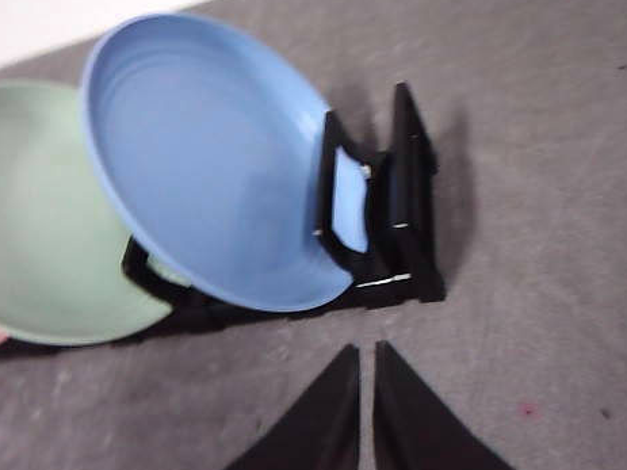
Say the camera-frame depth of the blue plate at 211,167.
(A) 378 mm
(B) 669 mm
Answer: A
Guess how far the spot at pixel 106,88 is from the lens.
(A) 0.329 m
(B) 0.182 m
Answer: A
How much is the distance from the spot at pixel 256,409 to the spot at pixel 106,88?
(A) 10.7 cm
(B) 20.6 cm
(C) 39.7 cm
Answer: B
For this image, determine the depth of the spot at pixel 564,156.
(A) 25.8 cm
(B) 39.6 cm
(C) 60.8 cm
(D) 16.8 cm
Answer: B
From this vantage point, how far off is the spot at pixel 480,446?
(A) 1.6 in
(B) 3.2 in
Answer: B
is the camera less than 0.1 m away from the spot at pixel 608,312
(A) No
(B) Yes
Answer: A
